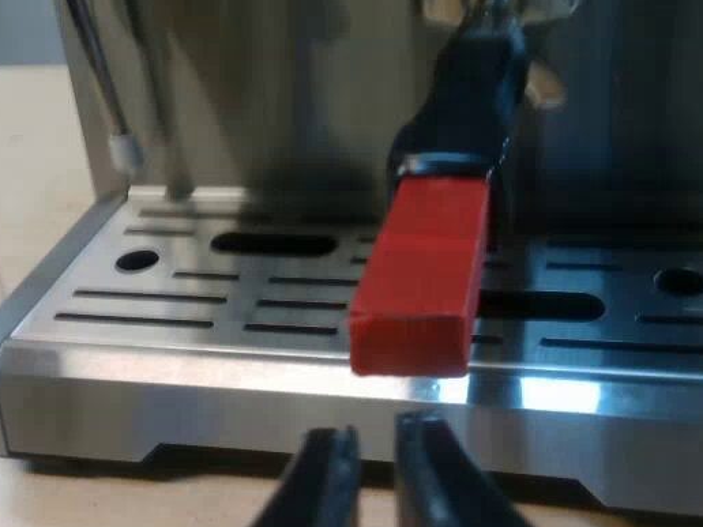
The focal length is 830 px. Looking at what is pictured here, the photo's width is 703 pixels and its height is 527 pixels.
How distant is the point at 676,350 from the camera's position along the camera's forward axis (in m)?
0.276

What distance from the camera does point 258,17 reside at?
348 millimetres

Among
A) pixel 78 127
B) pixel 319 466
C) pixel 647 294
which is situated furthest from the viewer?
pixel 78 127

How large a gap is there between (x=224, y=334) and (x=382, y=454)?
7.4cm

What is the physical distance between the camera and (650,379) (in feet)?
0.875

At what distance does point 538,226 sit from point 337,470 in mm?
269

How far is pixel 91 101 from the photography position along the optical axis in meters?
0.387

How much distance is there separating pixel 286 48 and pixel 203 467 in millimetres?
176

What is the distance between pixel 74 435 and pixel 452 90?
20.1cm

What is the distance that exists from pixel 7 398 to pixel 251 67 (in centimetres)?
16.7

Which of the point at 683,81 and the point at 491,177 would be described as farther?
the point at 683,81

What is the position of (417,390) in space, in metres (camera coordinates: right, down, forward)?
(0.022, 0.043, 0.280)

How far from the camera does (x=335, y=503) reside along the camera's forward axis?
9.0 centimetres

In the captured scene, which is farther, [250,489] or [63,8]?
[63,8]

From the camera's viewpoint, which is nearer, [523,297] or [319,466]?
[319,466]

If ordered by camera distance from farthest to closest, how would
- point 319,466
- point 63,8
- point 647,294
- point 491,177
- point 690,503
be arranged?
point 63,8, point 647,294, point 690,503, point 491,177, point 319,466

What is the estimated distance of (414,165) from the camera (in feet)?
0.594

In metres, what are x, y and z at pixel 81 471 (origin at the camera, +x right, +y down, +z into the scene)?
(-0.110, 0.085, 0.339)

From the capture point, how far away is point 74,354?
313 mm

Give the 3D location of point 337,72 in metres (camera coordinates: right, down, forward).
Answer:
(-0.006, -0.080, 0.354)

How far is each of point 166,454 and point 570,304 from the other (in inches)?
6.77

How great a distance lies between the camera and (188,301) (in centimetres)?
33.1

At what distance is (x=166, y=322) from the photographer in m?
0.322
